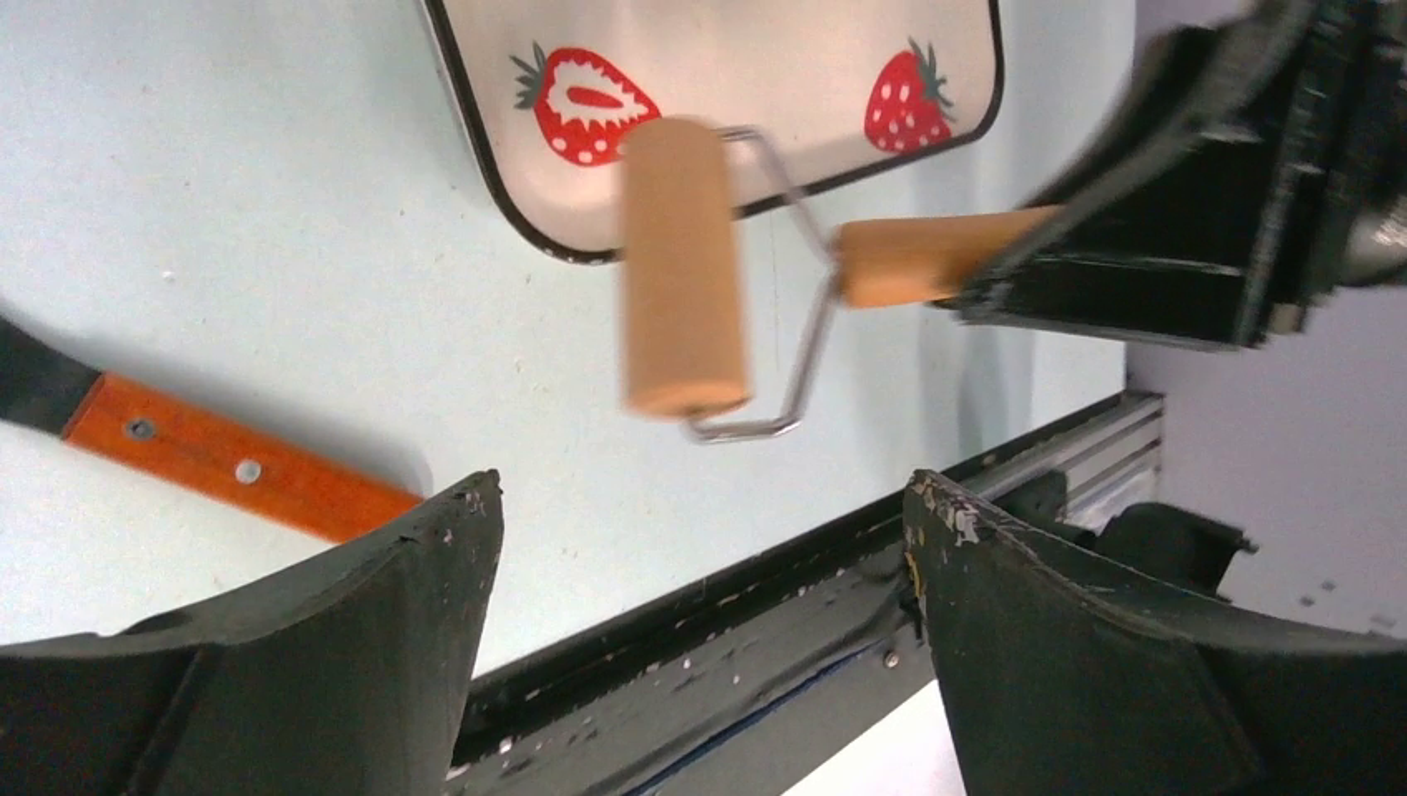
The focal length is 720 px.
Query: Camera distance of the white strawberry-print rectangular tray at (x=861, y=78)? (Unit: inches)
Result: 15.5 in
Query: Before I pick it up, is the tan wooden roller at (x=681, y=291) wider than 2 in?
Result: nope
